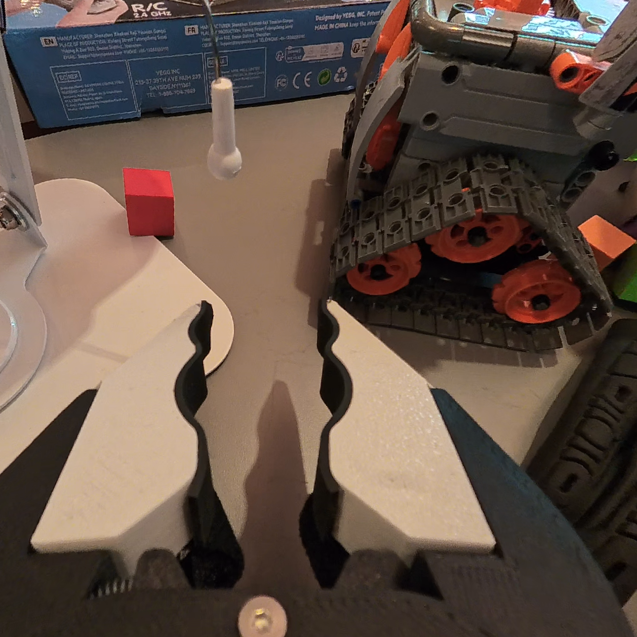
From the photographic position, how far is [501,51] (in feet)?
0.485

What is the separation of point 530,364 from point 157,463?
0.201 meters

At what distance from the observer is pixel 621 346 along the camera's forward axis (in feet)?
0.691

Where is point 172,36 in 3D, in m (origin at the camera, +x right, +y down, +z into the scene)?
(-0.098, -0.180, 0.261)

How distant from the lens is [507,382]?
20.9cm

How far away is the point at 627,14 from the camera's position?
136 millimetres

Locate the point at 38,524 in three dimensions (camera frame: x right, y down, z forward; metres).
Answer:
(-0.045, 0.033, 0.056)

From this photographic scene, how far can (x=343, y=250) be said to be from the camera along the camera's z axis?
0.194m

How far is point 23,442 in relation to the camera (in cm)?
14.3

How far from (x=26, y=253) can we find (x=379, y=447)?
209 mm

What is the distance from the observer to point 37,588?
0.158ft

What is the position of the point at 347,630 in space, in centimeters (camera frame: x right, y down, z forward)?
(0.3, 3.8, 4.6)

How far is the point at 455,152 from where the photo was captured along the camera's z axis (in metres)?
0.181

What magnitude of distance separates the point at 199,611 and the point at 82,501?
0.030 metres

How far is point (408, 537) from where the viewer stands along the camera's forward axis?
2.45 inches

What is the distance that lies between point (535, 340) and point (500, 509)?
17.5 centimetres

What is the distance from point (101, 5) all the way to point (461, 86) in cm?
24.0
